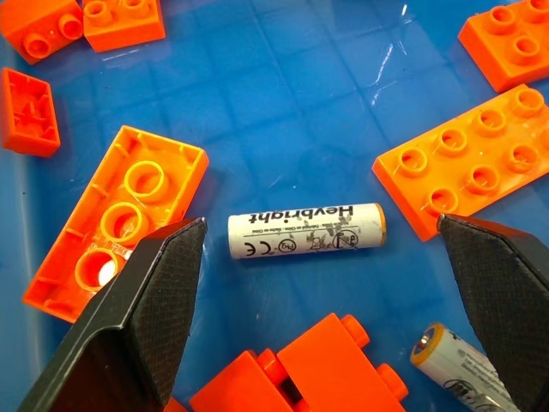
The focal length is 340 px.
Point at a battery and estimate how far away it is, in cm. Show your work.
Pixel: (306, 230)
Edges: (229, 237), (385, 223)
Apparent size = sqrt((385 - 229)^2 + (237 - 223)^2) = 157 px
Actual size: about 4.9 cm
Distance = focal length * actual size / apparent size = 340 * 4.9 / 157 = 10.6 cm
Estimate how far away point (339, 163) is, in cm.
12.6
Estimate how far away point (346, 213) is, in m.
0.107
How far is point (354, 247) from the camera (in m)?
0.108
